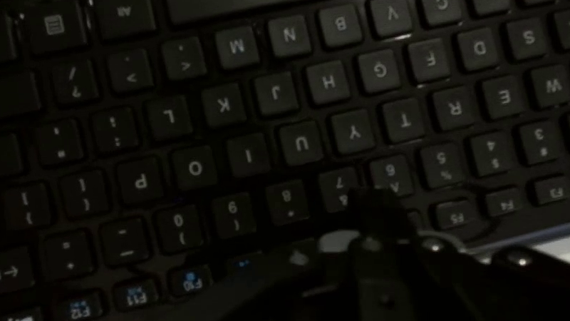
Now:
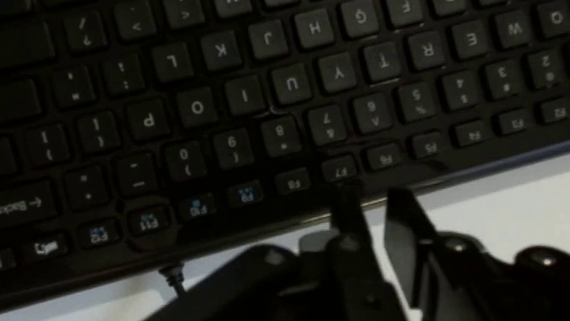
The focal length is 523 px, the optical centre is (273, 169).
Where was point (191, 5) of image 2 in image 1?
[192, 55]
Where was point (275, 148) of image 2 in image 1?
[281, 216]
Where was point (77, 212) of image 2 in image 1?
[57, 283]
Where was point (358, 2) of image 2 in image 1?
[378, 54]
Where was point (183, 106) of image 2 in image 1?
[180, 166]
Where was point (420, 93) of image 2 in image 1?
[446, 156]
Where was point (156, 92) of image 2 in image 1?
[150, 150]
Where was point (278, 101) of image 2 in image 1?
[286, 163]
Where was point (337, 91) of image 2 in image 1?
[352, 153]
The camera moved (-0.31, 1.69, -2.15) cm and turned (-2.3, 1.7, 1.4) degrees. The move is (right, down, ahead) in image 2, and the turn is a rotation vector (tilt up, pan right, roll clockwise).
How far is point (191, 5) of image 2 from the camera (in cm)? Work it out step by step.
Same point in image 1: (192, 55)
Lens distortion: small
Without the rotation = (192, 55) rotated by (2.3, -1.7, -1.4) degrees = (172, 34)
Shift in y = 34 − 5 = 29 px
Pixels from centre = 34 − 169 = -135 px
Depth = (focal length × move down − pixels from centre × move ahead) ÷ shift = (523 × 1.69 − (-135) × (-2.15)) ÷ 29 = (883.87 − 290.25) ÷ 29 = 593.62 ÷ 29 = 20.5 cm
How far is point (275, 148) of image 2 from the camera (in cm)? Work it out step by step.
Same point in image 1: (281, 216)
Lens distortion: small
Without the rotation = (281, 216) rotated by (2.3, -1.7, -1.4) degrees = (266, 195)
Shift in y = 195 − 148 = 47 px
Pixels from centre = 195 − 169 = 26 px
Depth = (focal length × move down − pixels from centre × move ahead) ÷ shift = (523 × 1.69 − 26 × (-2.15)) ÷ 47 = (883.87 − (-55.9)) ÷ 47 = 939.77 ÷ 47 = 20.0 cm
